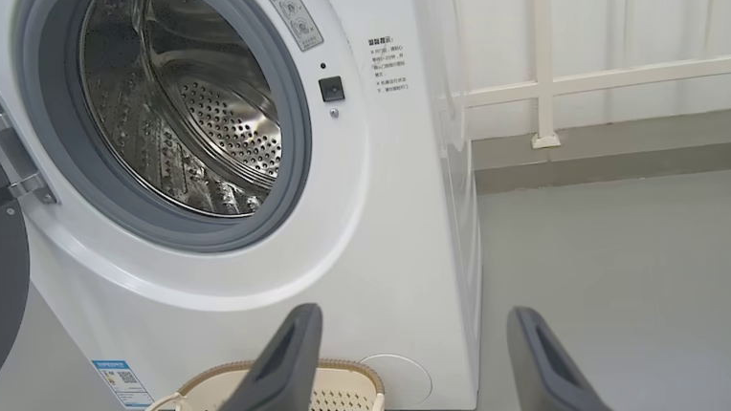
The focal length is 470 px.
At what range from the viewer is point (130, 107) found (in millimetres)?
671

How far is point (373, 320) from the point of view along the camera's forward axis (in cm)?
56.2

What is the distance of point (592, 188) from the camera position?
3.810 feet

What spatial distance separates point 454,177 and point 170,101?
48.6 centimetres

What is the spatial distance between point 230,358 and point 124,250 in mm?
197

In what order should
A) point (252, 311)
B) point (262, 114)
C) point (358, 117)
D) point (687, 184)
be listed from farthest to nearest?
1. point (687, 184)
2. point (262, 114)
3. point (252, 311)
4. point (358, 117)

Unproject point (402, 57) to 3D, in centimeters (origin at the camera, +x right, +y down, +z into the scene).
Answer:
(3.2, -12.6, 41.2)

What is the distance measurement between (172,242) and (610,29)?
1.087 metres

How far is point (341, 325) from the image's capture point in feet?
1.894

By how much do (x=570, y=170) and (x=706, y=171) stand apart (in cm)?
32.9

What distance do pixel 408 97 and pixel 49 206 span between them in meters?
0.475

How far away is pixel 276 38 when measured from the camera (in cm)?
45.0

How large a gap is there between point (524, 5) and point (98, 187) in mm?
987

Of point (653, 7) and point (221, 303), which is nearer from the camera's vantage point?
point (221, 303)

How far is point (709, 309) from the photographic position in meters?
0.695

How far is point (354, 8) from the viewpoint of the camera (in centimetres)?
40.3

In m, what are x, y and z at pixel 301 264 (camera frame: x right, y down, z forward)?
(-0.076, 0.071, 0.567)

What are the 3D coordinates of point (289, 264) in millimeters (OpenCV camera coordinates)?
(-92, 72, 573)

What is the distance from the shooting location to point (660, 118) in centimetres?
124.3

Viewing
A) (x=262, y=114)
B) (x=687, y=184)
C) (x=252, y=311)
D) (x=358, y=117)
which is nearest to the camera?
(x=358, y=117)

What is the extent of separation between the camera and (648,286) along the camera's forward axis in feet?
2.560

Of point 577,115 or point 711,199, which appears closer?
point 711,199

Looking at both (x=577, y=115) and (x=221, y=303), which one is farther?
(x=577, y=115)
